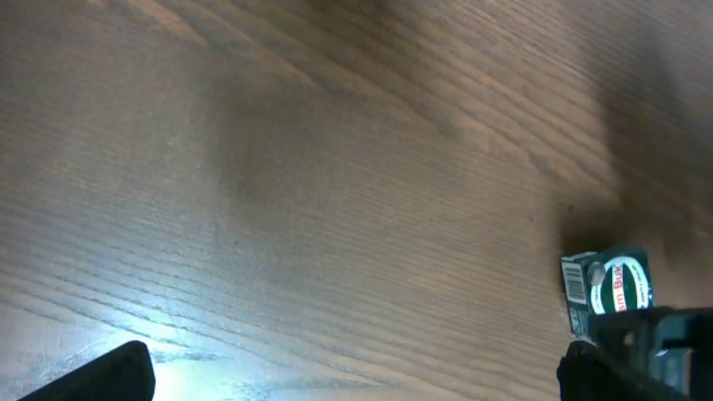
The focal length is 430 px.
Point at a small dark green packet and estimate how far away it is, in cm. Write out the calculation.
Pixel: (606, 275)
Edges: (567, 299), (651, 285)
Size in pixels = √((651 − 567)² + (299 − 285)²) = 85 px
Actual size ≈ 6.2 cm
Distance = focal length × actual size / size in pixels = 430 × 6.2 / 85 = 31.4 cm
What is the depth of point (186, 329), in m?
0.254
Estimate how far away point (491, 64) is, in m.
0.313
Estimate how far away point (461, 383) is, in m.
0.310
